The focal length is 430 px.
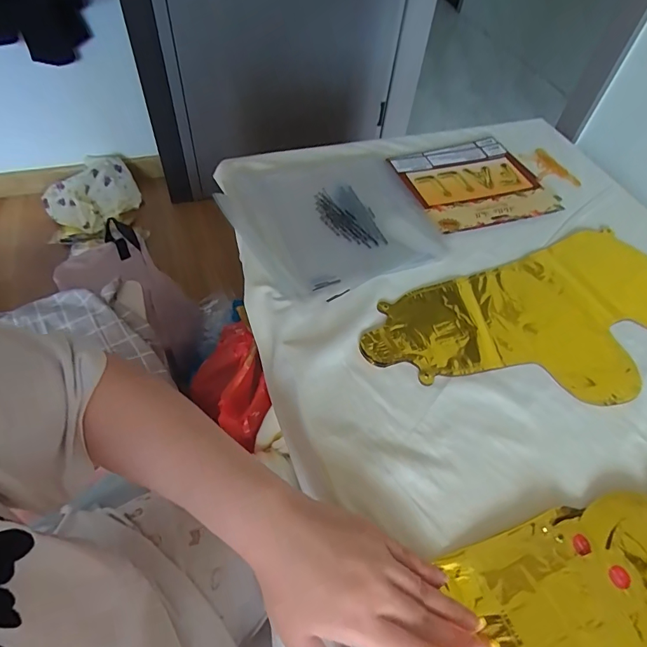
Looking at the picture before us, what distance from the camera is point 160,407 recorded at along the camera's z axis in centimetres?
35.6

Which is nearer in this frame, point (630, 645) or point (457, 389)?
point (630, 645)

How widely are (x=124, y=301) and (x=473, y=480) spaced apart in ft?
2.510

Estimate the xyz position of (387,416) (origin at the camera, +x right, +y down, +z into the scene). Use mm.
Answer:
(59, 86, 399)

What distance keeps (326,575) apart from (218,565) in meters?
0.278

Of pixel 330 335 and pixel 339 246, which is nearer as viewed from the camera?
pixel 330 335

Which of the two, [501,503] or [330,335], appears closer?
[501,503]

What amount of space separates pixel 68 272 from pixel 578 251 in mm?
1054

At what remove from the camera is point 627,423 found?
0.412m

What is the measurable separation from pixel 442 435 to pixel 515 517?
0.276 feet

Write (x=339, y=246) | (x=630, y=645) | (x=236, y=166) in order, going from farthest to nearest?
(x=236, y=166) > (x=339, y=246) > (x=630, y=645)

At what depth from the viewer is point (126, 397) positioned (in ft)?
1.152

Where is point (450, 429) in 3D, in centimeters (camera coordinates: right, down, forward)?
(11.6, 9.6, 39.4)

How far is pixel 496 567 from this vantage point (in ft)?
1.067

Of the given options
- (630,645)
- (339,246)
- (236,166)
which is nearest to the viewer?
(630,645)

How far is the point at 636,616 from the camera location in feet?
1.016

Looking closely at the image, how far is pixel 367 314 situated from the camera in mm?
463

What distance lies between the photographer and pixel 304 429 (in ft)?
1.268

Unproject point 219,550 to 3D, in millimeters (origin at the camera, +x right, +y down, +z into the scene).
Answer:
(-123, 270, 513)

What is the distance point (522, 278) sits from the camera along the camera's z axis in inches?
20.33

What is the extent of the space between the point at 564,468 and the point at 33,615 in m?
0.404

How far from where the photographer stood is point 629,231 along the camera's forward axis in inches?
25.14

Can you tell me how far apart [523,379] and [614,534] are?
0.480 feet
